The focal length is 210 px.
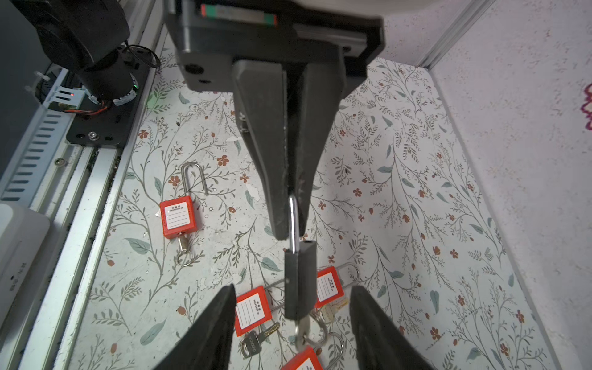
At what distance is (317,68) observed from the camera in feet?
0.30

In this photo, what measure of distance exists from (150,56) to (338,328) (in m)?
0.54

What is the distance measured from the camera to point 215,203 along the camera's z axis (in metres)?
0.32

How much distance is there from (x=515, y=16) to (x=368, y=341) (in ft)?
2.42

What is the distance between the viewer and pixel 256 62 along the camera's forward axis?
0.09m

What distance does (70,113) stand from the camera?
1.031 feet

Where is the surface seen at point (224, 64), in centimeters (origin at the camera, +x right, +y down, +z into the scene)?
(-2.9, -4.5, 8.7)

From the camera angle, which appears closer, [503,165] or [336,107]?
[336,107]

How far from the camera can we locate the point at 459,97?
586 mm

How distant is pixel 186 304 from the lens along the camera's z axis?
0.26 m

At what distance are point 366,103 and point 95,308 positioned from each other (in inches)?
22.50

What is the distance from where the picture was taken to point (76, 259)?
251 mm

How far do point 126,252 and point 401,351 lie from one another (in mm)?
324

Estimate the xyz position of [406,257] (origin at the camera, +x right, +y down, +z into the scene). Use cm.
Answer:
(19.8, 12.9, 36.4)

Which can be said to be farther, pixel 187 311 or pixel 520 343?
pixel 520 343

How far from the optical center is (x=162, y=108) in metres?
0.36

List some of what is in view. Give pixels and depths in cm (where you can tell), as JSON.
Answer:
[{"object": "black padlock", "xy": [300, 281], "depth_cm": 9.6}, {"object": "key", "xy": [300, 328]}, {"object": "ring", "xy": [317, 333]}]

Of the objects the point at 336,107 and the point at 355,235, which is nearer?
the point at 336,107
